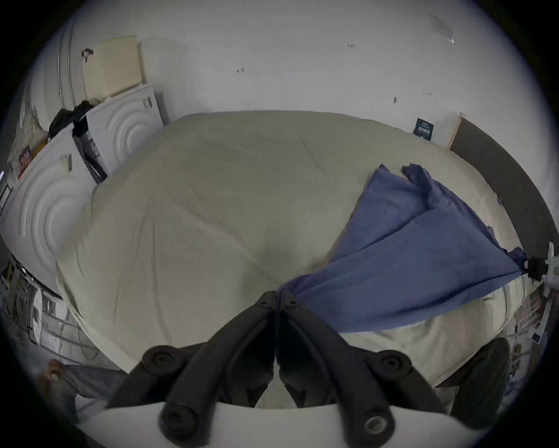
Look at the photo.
Out of point (378, 129) and point (343, 108), the one further from the camera is point (343, 108).
As far as I can tell, point (285, 132) is 520 mm from the camera.
distance from point (387, 266) to point (343, 108) is roughly 1025 mm
Between point (203, 296) and point (328, 147), the one closer to the camera is point (203, 296).
The z-distance from the camera to point (207, 327) is 165 mm.
The distance between the lens and point (387, 266) is 198 mm.
